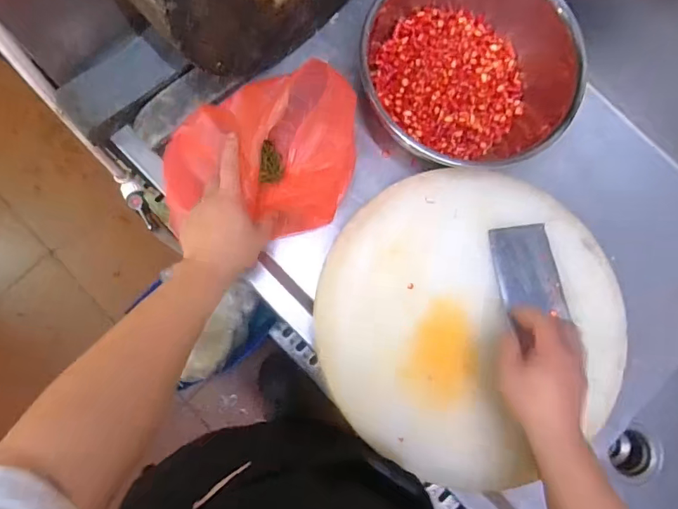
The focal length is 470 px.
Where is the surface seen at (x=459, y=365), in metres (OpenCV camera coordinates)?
(0.145, 0.134, 0.581)

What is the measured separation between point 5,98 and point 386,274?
1496 mm

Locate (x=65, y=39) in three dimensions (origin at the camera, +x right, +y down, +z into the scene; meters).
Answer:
(-0.342, -0.268, 0.565)

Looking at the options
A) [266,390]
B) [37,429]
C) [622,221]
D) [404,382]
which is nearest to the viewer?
[37,429]

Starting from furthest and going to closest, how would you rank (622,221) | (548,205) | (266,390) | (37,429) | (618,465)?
(266,390) → (618,465) → (622,221) → (548,205) → (37,429)

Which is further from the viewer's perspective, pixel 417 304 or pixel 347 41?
pixel 347 41

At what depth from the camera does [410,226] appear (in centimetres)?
60.5

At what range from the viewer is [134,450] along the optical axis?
37.5cm

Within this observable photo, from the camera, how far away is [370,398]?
57.1cm

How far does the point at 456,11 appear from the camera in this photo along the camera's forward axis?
68.0 cm

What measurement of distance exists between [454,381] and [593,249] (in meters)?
0.26

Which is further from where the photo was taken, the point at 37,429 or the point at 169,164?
the point at 169,164

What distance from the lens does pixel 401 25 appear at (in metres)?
0.66

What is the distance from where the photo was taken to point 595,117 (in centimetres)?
71.6

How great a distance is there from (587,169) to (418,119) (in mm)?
272

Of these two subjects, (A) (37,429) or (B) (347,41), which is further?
(B) (347,41)

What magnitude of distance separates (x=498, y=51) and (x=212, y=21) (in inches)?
16.24

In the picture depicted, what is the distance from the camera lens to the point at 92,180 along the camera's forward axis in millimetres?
1383

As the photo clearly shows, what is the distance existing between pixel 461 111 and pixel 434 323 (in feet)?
0.97

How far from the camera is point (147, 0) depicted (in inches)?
16.33

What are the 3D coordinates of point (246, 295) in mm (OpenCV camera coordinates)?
(-246, 109, 1232)

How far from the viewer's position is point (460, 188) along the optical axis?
62.1 cm

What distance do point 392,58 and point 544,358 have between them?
0.43 meters
